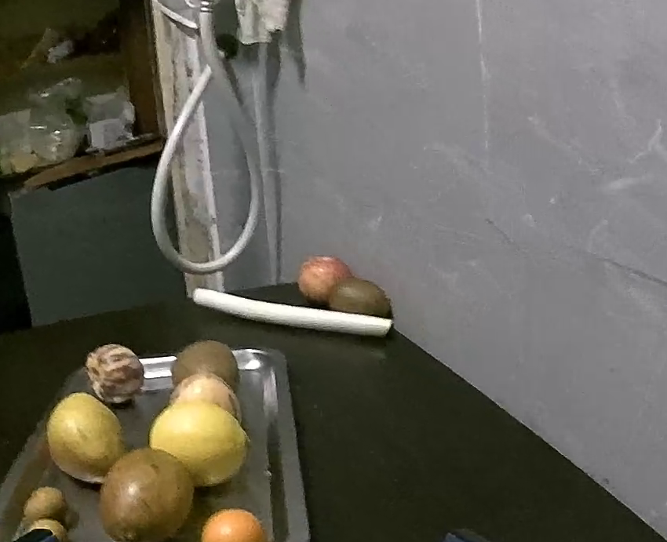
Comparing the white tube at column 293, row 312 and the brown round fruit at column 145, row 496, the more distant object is the white tube.
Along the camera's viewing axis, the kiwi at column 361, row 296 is 62.1 centimetres out.
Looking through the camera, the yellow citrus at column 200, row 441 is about 34.0 centimetres away.
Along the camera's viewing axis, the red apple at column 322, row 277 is 68.7 centimetres out.
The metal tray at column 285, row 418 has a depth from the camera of 41.9 centimetres.
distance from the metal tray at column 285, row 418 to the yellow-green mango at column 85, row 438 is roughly 14.6 centimetres
